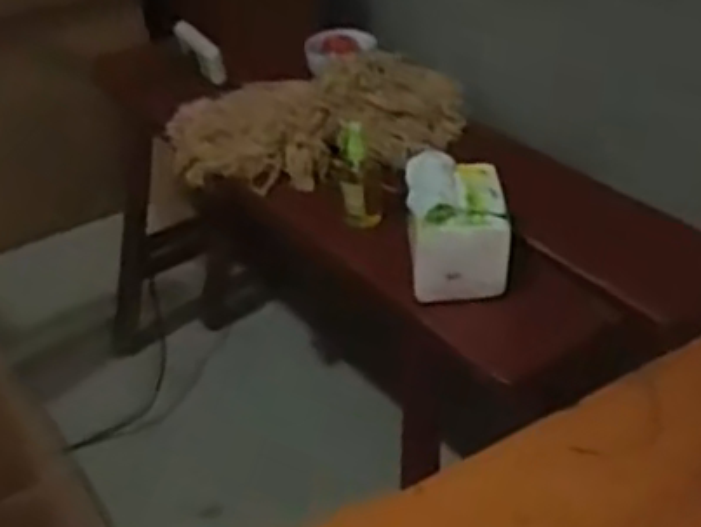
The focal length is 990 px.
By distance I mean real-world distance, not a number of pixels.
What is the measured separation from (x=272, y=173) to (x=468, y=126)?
0.930ft

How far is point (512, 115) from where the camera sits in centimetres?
131.7

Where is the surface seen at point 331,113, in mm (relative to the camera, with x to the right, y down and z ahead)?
(-23, -187, 1255)

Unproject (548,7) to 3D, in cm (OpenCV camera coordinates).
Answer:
(24.6, -31.7, 123.2)

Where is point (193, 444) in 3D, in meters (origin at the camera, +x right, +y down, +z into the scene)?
(-0.253, 0.294, 1.617)

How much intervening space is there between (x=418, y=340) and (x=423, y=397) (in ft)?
0.197

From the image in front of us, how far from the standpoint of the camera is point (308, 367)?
176.3cm

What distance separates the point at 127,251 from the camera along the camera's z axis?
5.275ft

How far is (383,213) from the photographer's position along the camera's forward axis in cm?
112.9

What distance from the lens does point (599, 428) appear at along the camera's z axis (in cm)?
53.9

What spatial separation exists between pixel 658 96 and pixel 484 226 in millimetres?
351

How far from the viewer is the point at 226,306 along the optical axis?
1.744 m

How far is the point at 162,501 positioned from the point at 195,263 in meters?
0.398

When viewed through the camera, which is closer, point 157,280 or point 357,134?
point 357,134

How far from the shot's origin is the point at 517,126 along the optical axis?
1313 mm

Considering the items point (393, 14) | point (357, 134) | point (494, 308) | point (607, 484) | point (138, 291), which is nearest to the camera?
point (607, 484)

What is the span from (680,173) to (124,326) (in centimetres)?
90.2

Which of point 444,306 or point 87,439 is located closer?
point 444,306

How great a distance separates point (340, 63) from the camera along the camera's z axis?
1321mm

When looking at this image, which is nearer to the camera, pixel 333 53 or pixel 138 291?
pixel 333 53

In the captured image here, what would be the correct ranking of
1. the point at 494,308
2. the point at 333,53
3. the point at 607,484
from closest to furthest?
the point at 607,484
the point at 494,308
the point at 333,53

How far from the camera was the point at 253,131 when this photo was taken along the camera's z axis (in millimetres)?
1259

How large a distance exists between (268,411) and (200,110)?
0.585m
